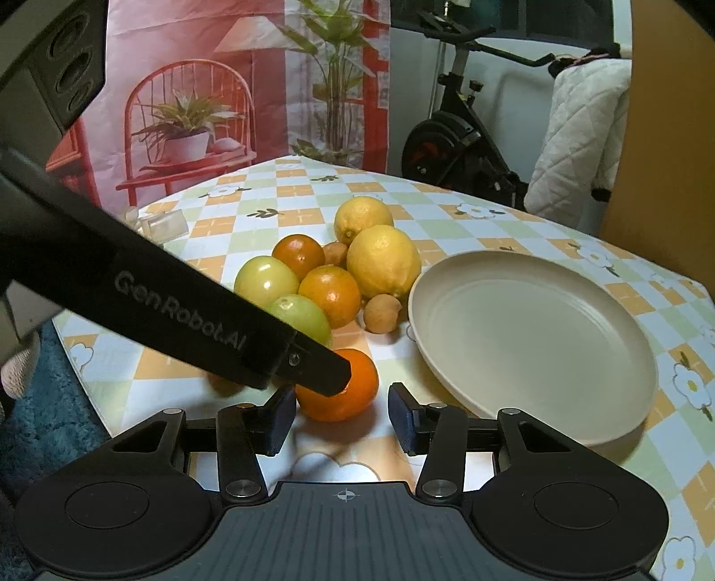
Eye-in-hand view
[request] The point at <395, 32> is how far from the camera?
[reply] 112.8 cm
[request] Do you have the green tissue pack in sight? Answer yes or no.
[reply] no
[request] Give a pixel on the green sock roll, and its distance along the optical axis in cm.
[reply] This image doesn't seem to have a green sock roll in it.
